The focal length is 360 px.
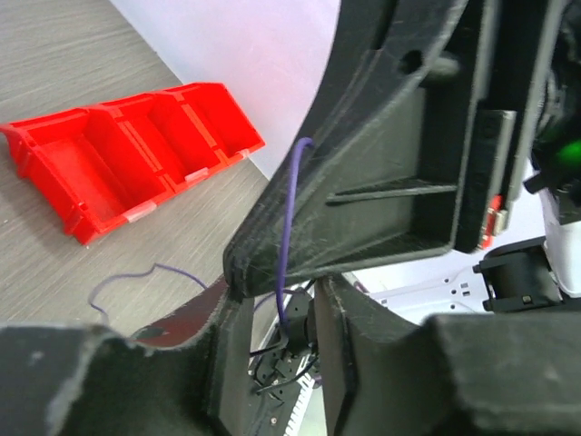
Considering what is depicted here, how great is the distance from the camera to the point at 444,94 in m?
0.115

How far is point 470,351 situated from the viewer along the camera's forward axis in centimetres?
3.2

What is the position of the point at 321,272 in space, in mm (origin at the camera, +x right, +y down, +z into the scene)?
(9, 16, 111)

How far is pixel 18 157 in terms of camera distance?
42.0 cm

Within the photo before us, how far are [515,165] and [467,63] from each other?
39 millimetres

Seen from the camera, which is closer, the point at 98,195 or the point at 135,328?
the point at 135,328

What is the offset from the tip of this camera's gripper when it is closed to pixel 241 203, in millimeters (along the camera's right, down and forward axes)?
(-92, -51, 536)

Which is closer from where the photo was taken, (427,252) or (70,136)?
(427,252)

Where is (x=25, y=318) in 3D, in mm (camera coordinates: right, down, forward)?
(-293, 108, 388)

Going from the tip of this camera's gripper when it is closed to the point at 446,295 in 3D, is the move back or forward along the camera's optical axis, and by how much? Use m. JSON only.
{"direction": "forward", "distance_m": 0.292}

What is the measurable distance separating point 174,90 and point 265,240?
60.1 centimetres

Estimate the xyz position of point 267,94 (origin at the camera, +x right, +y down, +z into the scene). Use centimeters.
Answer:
(-4.8, -24.8, 70.5)

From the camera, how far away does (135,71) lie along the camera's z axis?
25.07 inches

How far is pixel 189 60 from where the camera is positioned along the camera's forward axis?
2.374ft

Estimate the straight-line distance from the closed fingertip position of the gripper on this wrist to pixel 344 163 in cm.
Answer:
5.9

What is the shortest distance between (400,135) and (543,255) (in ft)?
1.260

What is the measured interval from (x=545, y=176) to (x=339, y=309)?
179mm

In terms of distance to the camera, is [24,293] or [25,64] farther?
[25,64]

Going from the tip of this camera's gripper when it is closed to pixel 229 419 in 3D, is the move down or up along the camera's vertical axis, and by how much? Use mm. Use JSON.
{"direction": "down", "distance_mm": 26}

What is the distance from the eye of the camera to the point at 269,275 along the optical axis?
0.328ft

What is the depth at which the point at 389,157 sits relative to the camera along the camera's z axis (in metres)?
0.117

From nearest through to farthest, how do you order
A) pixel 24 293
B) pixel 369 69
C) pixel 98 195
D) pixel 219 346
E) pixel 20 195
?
pixel 219 346, pixel 369 69, pixel 24 293, pixel 20 195, pixel 98 195

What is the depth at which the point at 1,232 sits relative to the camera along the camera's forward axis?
1.325 feet

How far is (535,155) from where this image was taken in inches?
8.03

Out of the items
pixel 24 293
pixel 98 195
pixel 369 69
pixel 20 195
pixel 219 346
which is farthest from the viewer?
pixel 98 195

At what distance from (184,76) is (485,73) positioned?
2.328ft

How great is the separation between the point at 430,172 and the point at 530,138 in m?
0.036
